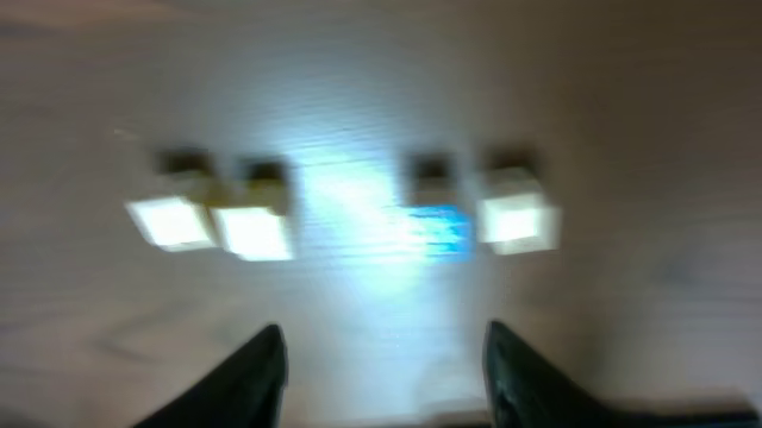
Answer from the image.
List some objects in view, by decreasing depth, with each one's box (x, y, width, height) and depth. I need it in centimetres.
- blue block: [408, 206, 63, 51]; 21.4 cm
- white block: [126, 196, 90, 56]; 21.3 cm
- white block: [213, 207, 80, 53]; 20.3 cm
- white block: [479, 171, 79, 83]; 20.2 cm

